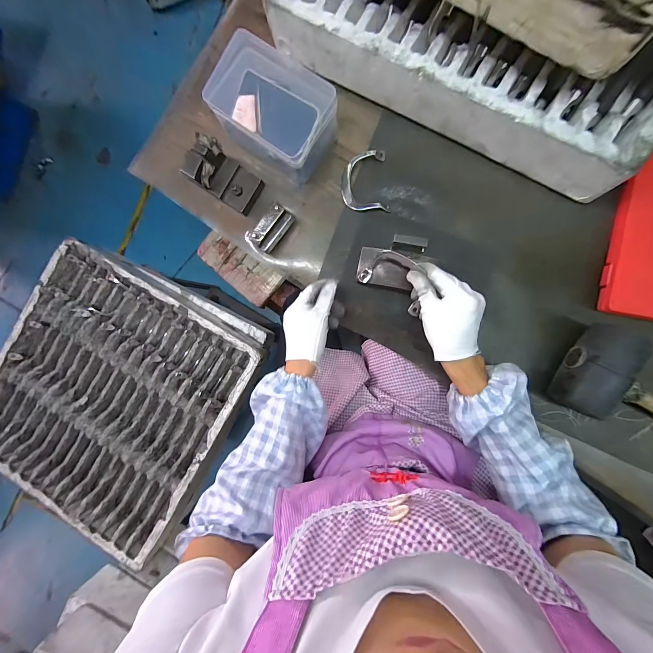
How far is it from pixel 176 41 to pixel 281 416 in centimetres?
200.6

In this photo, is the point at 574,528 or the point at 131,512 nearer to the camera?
the point at 574,528

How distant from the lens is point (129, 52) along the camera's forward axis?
4.876 ft

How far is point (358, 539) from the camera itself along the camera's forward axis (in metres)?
0.252

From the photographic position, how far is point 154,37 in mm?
1496

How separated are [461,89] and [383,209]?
0.547 ft

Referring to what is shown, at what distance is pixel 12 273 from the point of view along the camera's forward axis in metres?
1.577

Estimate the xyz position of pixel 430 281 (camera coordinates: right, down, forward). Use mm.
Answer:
(125, -54, 363)

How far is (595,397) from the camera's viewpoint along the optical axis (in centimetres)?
37.8

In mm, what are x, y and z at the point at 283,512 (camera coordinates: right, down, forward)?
(-40, 176, 284)

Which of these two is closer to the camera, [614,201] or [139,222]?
[614,201]

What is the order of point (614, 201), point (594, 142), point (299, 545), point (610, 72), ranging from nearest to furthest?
point (299, 545), point (610, 72), point (594, 142), point (614, 201)

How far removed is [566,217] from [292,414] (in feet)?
1.620

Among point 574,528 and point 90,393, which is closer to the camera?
point 574,528

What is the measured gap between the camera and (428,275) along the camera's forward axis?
0.364 m

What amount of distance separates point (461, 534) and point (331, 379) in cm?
36.8

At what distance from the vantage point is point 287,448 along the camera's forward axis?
38.0 cm

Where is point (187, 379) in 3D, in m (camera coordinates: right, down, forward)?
(-0.310, 0.118, 0.668)

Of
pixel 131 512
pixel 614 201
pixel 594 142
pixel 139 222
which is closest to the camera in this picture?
pixel 594 142

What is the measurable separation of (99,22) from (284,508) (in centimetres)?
234.9

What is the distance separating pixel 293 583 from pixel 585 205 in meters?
0.585

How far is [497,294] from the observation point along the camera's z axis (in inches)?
16.99

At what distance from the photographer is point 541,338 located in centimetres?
44.8
